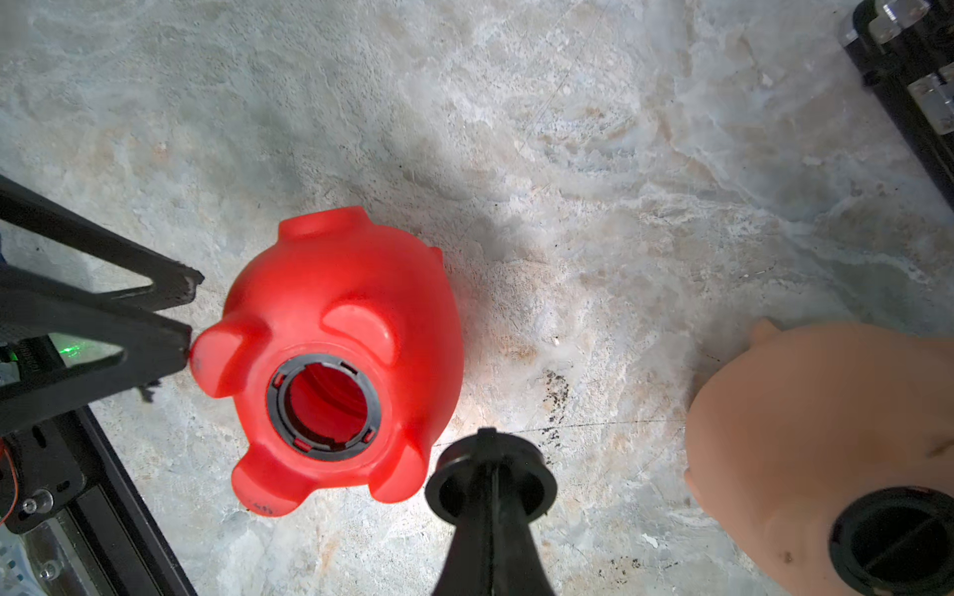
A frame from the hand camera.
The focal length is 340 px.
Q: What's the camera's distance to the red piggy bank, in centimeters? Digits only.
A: 12.3
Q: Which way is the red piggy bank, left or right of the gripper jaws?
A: left
